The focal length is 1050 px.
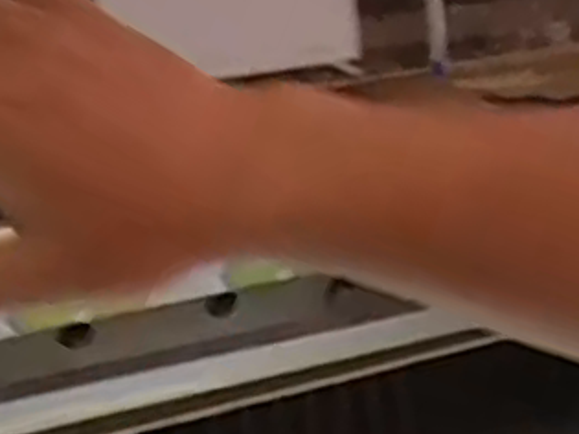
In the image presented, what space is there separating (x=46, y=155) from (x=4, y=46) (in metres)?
0.040

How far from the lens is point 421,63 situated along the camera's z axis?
1.797ft

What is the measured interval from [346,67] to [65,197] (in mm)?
245

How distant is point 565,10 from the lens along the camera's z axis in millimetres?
576

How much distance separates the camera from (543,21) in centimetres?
57.3

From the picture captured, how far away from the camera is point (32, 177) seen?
32.4 cm

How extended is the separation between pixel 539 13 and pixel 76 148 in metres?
0.334

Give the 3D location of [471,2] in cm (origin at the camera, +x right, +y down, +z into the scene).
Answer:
(9.8, -11.5, 55.8)

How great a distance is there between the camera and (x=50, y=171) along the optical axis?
32.3 centimetres

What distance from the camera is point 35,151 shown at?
321 millimetres

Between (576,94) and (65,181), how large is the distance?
412 millimetres

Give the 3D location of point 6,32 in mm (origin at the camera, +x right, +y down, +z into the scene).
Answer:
(-90, -59, 336)

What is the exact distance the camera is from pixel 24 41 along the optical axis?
13.13 inches

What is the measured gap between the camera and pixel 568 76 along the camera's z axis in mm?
630

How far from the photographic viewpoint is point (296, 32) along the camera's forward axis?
0.521m

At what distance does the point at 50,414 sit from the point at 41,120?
437 mm

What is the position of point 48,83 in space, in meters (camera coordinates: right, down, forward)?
(-0.073, -0.041, 0.322)
